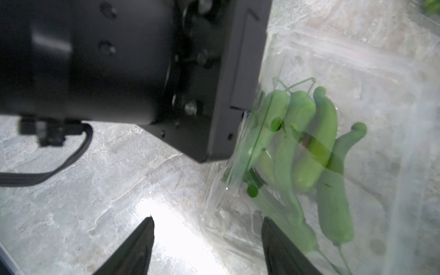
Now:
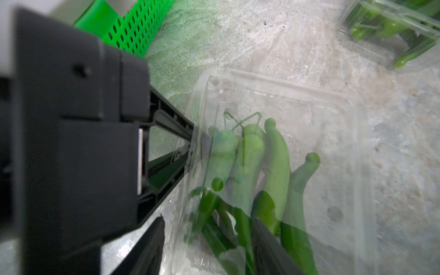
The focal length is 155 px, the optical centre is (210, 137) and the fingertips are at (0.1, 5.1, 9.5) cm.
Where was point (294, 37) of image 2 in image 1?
[356, 6]
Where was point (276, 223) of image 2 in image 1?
[315, 178]
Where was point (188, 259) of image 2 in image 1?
[223, 201]
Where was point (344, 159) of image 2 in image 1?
[389, 138]
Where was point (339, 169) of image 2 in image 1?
[381, 146]
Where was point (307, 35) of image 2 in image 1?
[371, 5]
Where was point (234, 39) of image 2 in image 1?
[289, 5]
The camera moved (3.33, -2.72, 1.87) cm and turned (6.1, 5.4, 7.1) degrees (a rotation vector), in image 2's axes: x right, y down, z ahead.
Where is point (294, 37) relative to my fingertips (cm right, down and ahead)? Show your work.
Match in image 1: (356, 6)
Lens distortion: small, but non-square pixels can throw off triangulation
Depth ≈ 22.2 cm
Right of the camera ≈ 12.2 cm
Down from the camera ≈ -13.4 cm
Offset = (right, down, depth) - fingertips = (12.2, -13.4, 22.2) - (0.1, 5.1, 9.5) = (12.1, -18.5, 12.7) cm
Between the fingers? no
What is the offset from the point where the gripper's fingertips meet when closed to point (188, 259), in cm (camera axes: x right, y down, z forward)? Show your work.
Match in image 1: (223, 201)
Lens distortion: small
With the camera's turn undone = (223, 201) rotated by (-6.1, -5.4, -7.1) degrees = (218, 219)
Disparity in y = 219 - 259 = -40 px
Pixels from centre = 219 - 137 = 82 px
Depth = (focal length · move down - pixels from centre · move ahead) / disparity = (155 · (-2.72) - 82 · 1.87) / (-40) = (-421.6 - 153.34) / (-40) = -574.94 / (-40) = 14.4 cm
Right of the camera ≈ -2.1 cm
Down from the camera ≈ 10.7 cm
Offset = (right, down, depth) - fingertips = (-2.1, 10.7, 14.4) - (0.1, 5.1, 9.5) = (-2.2, 5.6, 4.9) cm
Between the fingers? no
